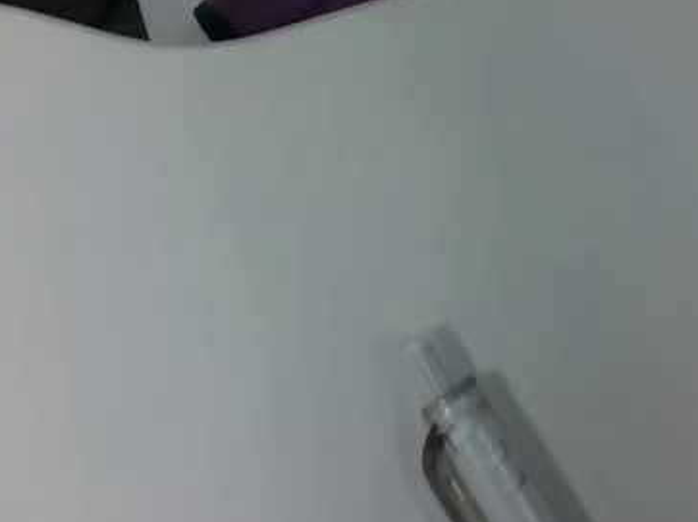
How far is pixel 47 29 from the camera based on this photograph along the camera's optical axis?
0.220 metres

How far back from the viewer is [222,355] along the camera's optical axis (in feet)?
0.691

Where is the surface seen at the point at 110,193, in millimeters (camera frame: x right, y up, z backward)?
(-43, 12, -216)

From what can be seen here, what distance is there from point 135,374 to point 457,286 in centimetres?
6.0

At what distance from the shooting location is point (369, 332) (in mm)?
209

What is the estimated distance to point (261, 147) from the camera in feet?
0.704

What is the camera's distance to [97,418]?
0.691ft

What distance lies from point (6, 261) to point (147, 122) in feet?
0.117

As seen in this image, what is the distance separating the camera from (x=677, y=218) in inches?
8.19

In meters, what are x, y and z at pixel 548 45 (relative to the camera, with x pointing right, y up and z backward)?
(0.037, 0.040, -0.213)

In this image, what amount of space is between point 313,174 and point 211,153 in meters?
0.019

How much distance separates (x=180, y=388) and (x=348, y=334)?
31 mm

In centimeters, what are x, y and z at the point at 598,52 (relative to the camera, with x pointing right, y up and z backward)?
(4.6, 3.8, -21.2)

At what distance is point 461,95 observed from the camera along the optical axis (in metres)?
0.213

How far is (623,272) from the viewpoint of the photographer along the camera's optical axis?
208 millimetres

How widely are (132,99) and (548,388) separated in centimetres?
9.3

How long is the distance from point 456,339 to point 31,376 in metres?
0.076

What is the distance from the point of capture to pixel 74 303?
21.4 cm
